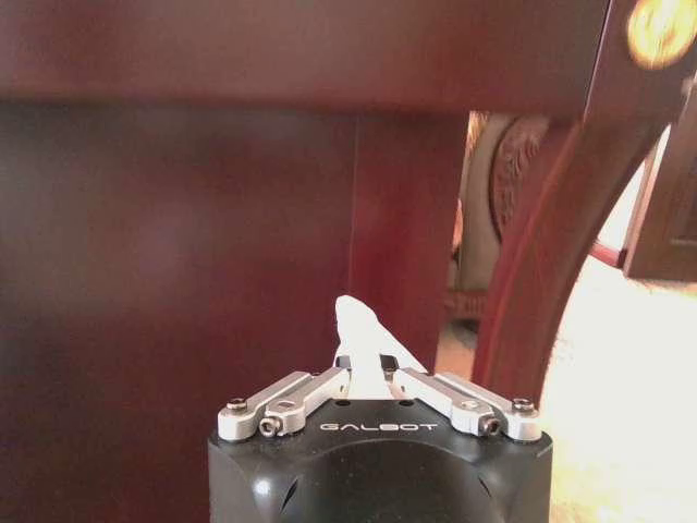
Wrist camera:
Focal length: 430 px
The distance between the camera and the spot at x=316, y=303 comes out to 73.4 cm.
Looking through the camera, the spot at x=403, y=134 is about 65.7 cm away.
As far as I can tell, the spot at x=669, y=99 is 28.8 cm from the camera.
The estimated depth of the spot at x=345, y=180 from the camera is 66.9 cm.
